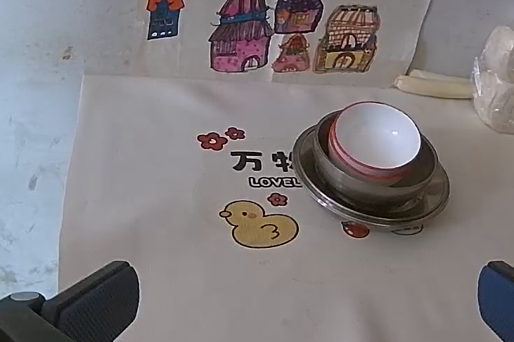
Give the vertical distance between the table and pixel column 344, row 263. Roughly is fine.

Its height is 0 millimeters.

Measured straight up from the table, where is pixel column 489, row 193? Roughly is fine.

Its height is 0 millimeters.

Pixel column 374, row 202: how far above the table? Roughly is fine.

Its height is 35 millimeters.

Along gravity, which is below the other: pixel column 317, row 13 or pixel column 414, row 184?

It's pixel column 414, row 184.

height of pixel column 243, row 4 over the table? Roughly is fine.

It's 103 millimeters up.

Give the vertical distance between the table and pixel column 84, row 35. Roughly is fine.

Its height is 56 millimeters.

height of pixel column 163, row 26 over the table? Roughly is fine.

Its height is 70 millimeters.

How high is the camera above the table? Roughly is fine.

It's 349 millimeters up.

